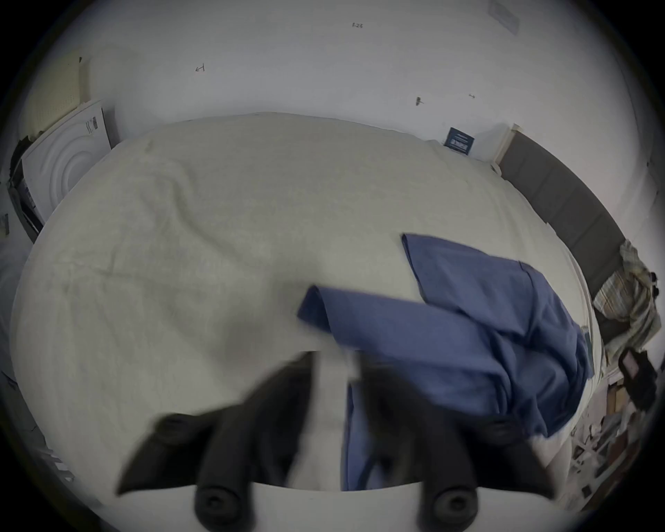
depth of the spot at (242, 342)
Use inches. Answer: approximately 5.9 inches
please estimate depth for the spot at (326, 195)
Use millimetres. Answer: approximately 286 millimetres
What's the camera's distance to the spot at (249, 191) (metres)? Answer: approximately 0.265 metres
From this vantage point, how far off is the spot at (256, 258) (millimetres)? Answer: approximately 200 millimetres
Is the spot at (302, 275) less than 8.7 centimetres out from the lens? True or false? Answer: false
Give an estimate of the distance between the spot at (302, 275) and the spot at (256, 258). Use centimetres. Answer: approximately 5.3 centimetres
